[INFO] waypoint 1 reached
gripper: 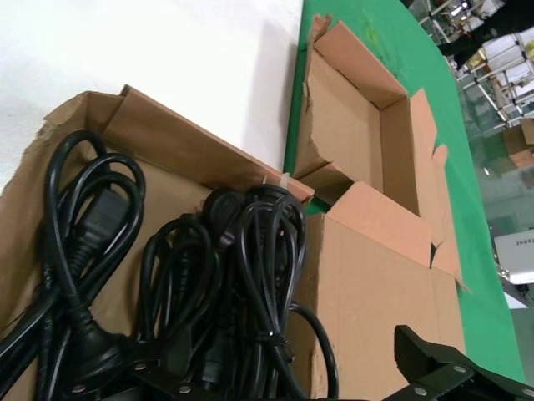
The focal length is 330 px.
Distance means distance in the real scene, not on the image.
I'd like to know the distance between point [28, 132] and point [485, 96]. about 566.9 cm
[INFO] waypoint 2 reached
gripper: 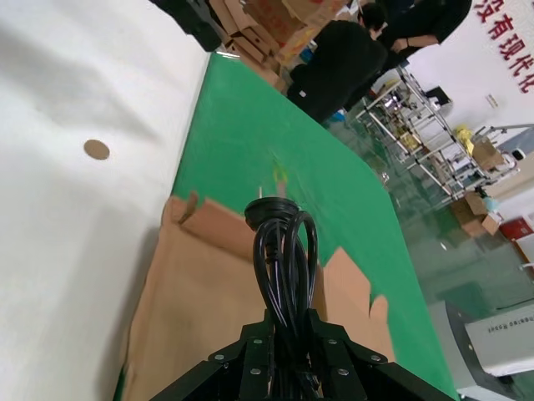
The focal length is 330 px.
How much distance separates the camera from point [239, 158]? about 51.2 cm
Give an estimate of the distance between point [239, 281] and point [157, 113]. about 25.3 cm
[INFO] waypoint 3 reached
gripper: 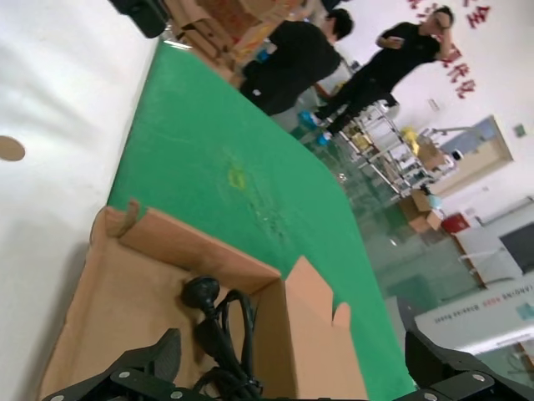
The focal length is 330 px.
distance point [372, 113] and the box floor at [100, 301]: about 481.7 cm
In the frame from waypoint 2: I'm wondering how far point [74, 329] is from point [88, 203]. about 11.7 cm
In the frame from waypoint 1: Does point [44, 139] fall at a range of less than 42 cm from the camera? yes
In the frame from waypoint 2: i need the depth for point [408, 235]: about 322.2 cm
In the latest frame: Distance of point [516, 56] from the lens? about 473.1 cm
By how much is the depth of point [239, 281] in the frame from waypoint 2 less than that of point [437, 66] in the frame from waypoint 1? 49.7 cm
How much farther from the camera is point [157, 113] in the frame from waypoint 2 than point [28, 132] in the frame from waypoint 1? 23.2 cm
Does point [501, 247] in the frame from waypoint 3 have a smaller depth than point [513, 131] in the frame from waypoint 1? no
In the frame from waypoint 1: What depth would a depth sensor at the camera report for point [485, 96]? about 461.4 cm
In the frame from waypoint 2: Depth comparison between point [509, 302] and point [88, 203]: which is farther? point [509, 302]
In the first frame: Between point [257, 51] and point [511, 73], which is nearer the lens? point [257, 51]
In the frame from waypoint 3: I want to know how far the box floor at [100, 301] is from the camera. about 25.7 cm
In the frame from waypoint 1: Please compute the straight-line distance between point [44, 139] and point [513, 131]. about 579.8 cm
